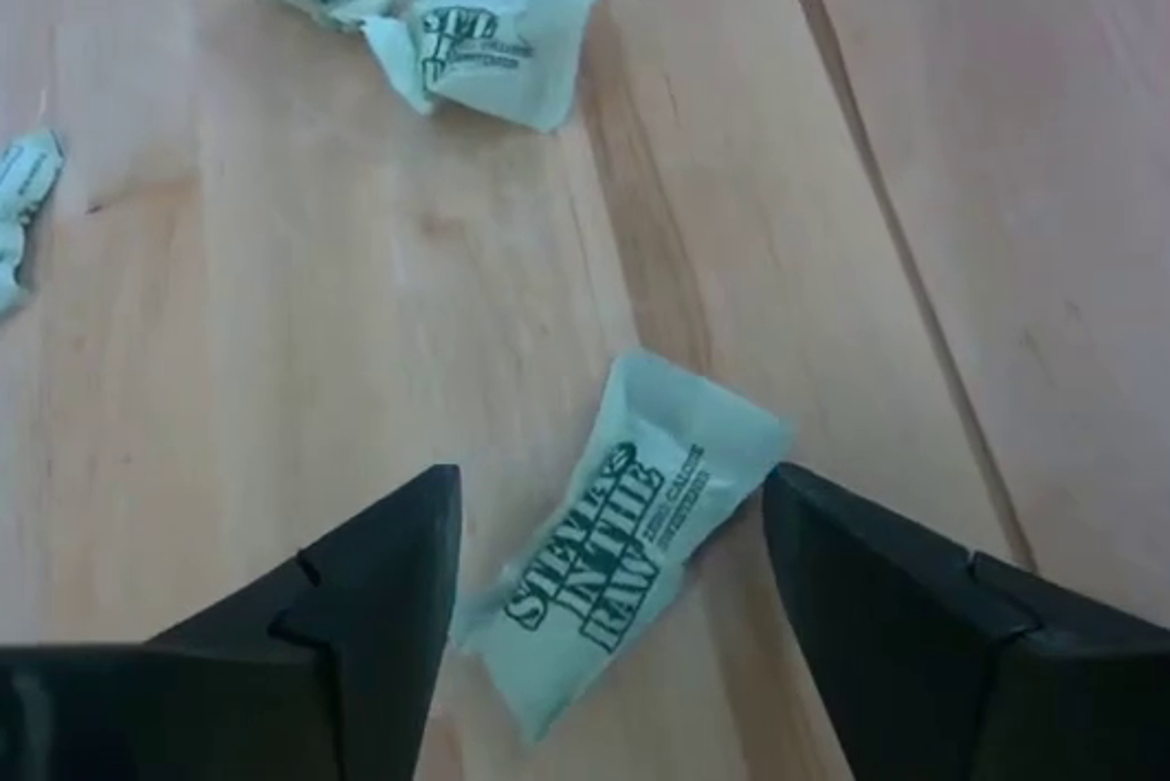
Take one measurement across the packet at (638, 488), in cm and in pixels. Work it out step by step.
Actual size ≈ 5.6 cm
Endpoints: (493, 676), (718, 386)
Apparent size = √((718 - 493)² + (676 - 386)²) = 367 px
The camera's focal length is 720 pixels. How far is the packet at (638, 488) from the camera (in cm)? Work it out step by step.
Depth = focal length · actual size / apparent size = 720 · 5.6 / 367 = 11.0 cm
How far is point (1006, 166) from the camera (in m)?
0.110
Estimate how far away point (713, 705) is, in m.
0.104
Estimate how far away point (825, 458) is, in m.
0.108
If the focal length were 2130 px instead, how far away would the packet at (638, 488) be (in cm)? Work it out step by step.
Depth = focal length · actual size / apparent size = 2130 · 5.6 / 367 = 32.5 cm
